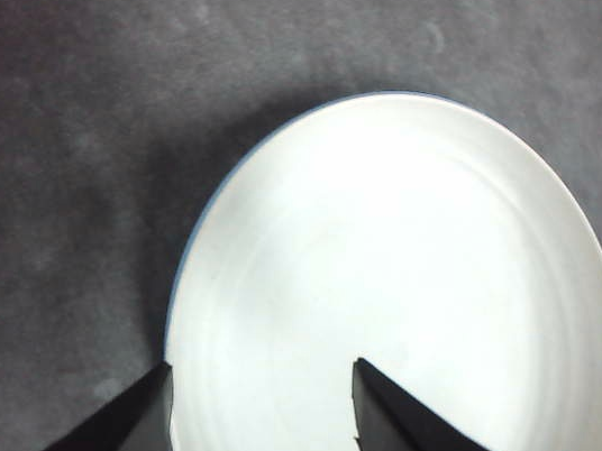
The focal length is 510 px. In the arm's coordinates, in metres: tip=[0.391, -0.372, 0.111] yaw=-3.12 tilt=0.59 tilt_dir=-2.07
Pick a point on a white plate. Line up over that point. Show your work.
White plate: at (394, 232)
Where the gripper would land: (210, 359)
Gap right in the image ≈ 0.084 m
Gap up in the image ≈ 0.053 m
Image right, in the arm's axes = (cos(yaw), sin(yaw)) = (cos(-3.12), sin(-3.12)) = (-1.000, -0.022)
Image up, in the arm's axes = (-sin(yaw), cos(yaw)) = (0.022, -1.000)
Move = gap right · image right + gap up · image up = 0.084 · (-1.000, -0.022) + 0.053 · (0.022, -1.000) = (-0.083, -0.055) m
Target = tip + move = (0.391, -0.372) + (-0.083, -0.055) = (0.308, -0.427) m
Length of the move = √((-0.083)² + (-0.055)²) = 0.100 m
Already lined up (within 0.02 m)? 0.100 ≥ 0.02, so no
